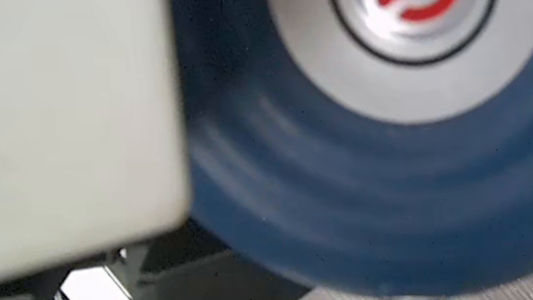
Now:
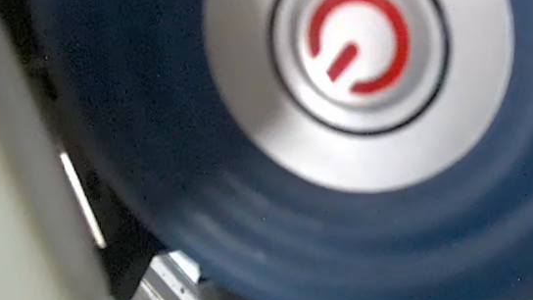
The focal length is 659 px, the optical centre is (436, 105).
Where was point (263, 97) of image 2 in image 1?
moved
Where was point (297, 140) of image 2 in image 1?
moved
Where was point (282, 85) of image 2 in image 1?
moved
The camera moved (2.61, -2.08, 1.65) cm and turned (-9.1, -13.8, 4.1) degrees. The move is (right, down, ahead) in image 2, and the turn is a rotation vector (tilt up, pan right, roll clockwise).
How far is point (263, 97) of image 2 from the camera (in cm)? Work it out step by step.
Match in image 1: it moved, so can't triangulate
Estimated depth ≈ 7.0 cm
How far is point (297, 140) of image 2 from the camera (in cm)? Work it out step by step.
Match in image 1: it moved, so can't triangulate
Estimated depth ≈ 7.1 cm
